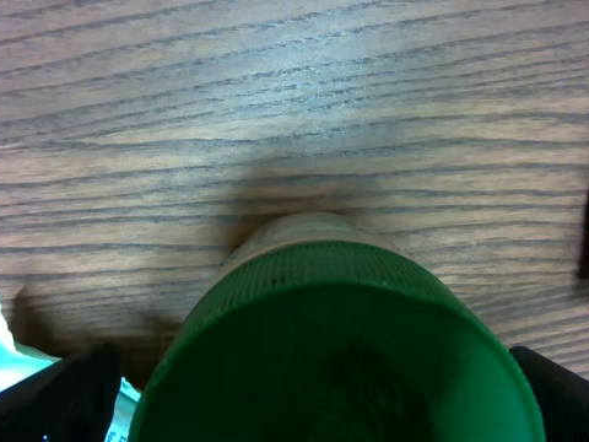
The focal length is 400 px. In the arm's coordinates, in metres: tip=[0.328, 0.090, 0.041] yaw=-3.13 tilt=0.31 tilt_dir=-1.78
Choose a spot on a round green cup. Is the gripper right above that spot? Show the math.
Round green cup: pixel (331, 349)
Spot straight below the gripper: (303, 299)
Offset right in the image ≈ 0.000 m
Offset up in the image ≈ 0.021 m, ignoring height (the point only appears below the landing spot because of the viewpoint)
Image right, in the arm's axes = (cos(yaw), sin(yaw)) = (cos(-3.13), sin(-3.13)) = (-1.000, -0.012)
Image up, in the arm's axes = (-sin(yaw), cos(yaw)) = (0.012, -1.000)
Move = offset right × image right + offset up × image up = 0.000 × (-1.000, -0.012) + 0.021 × (0.012, -1.000) = (0.000, -0.021) m
New position = tip + move = (0.328, 0.090) + (0.000, -0.021) = (0.328, 0.069) m
Distance to move = √(0.000² + (-0.021)²) = 0.021 m
Lined up (within 0.02 m)? 0.021 ≥ 0.02, so no
